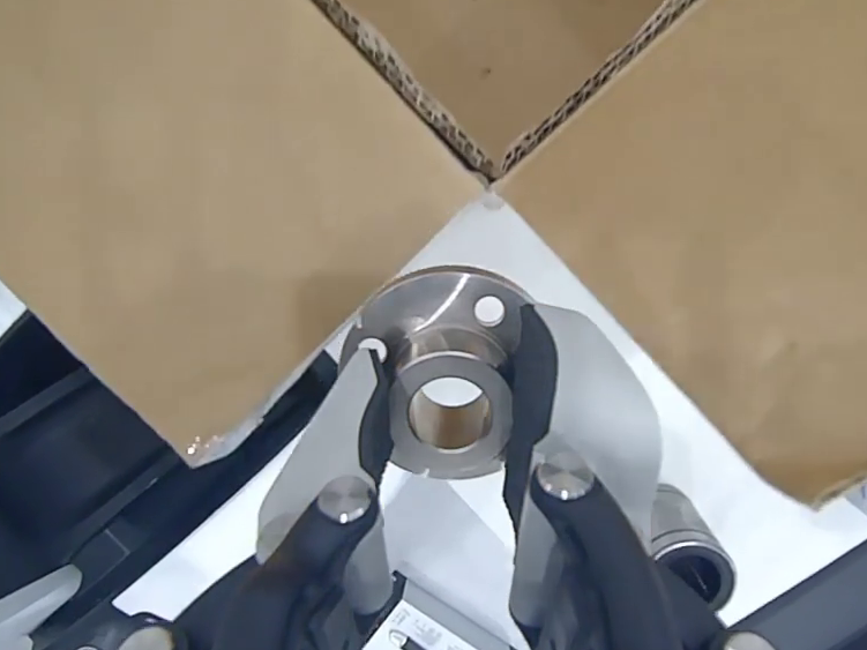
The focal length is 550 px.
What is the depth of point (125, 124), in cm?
15.9
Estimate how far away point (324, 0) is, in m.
0.163
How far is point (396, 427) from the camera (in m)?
0.131
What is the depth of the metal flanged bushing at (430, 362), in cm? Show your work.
Real span ≈ 5.0 cm
Endpoints: (416, 472), (443, 268)
Apparent span = √((443 − 416)² + (472 − 268)²) = 206 px
Depth = focal length × real span / apparent span = 550 × 5.0 / 206 = 13.3 cm
